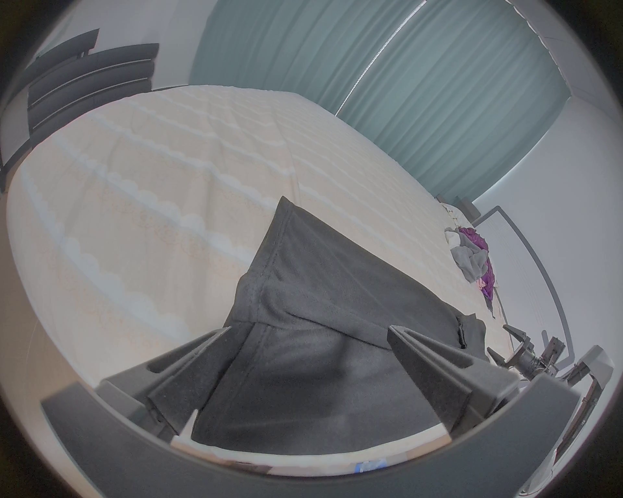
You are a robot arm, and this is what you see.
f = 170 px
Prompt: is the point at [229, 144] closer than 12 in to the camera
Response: yes

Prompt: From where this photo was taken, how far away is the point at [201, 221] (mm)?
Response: roughly 132 mm

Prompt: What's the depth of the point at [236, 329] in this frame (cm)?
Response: roughly 10.4 cm

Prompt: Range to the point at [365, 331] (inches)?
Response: roughly 6.0 in

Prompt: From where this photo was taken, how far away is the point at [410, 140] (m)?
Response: roughly 1.222 m

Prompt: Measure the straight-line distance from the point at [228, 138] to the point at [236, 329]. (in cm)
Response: roughly 27.6 cm

